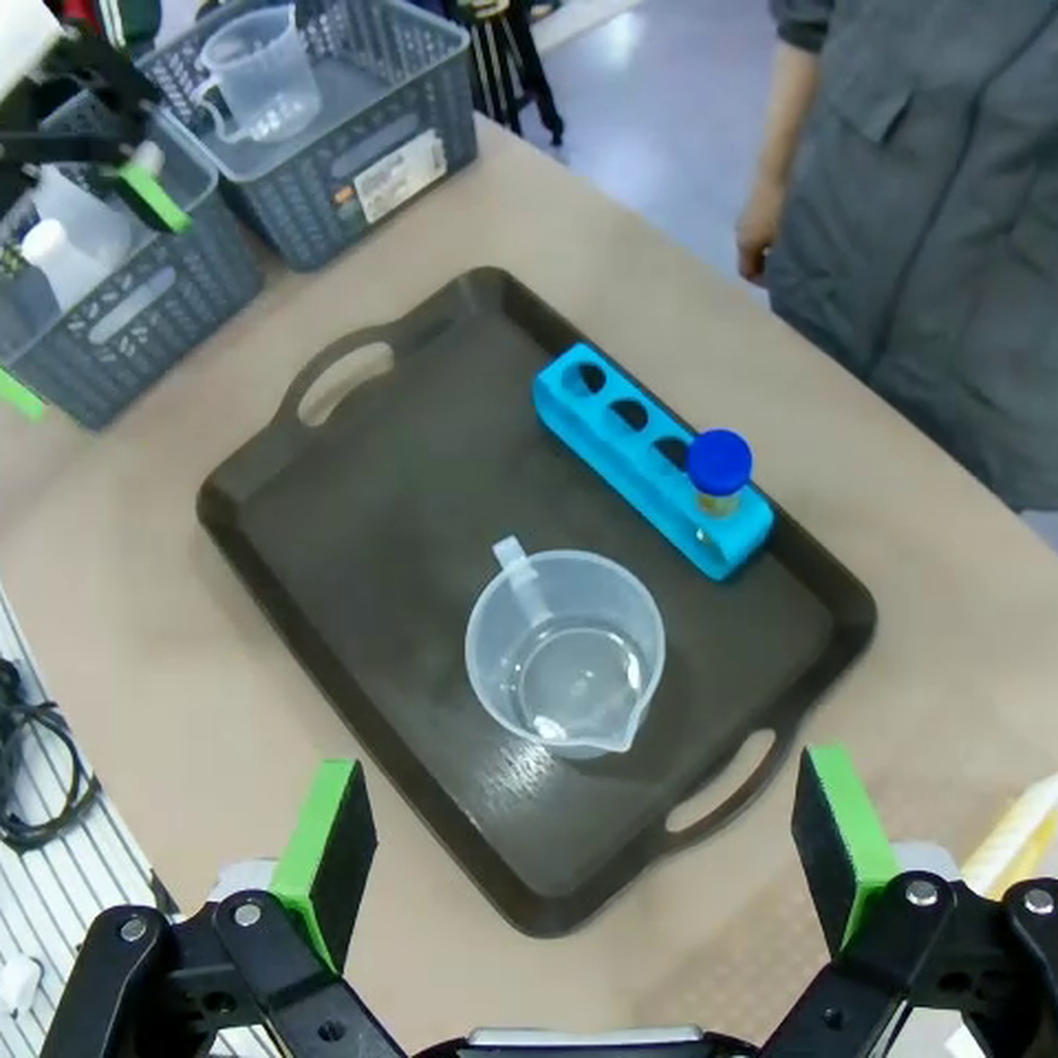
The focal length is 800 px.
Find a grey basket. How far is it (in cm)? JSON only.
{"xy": [386, 60], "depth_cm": 66.9}
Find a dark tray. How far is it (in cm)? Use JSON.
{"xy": [358, 523], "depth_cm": 53.6}
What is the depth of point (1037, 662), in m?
0.46
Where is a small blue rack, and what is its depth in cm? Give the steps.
Pixel: (607, 419)
Endpoints: (552, 365), (752, 551)
Size in the image = √((752 - 552)² + (551 - 365)²) = 273 px
Physical size ≈ 17.1 cm
Depth = focal length · physical size / size in the image = 800 · 17.1 / 273 = 50.1 cm
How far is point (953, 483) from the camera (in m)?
0.51
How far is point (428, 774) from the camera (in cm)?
47.0
